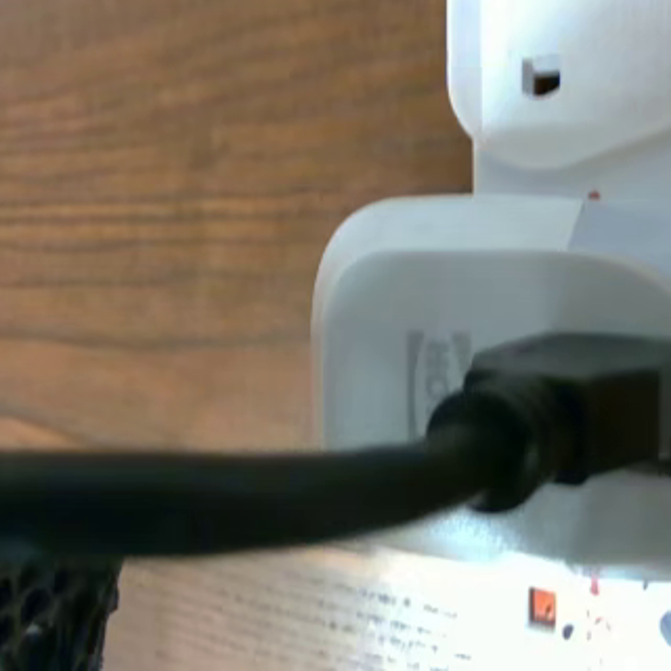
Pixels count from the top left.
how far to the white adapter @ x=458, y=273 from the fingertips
Estimated at 39 millimeters.
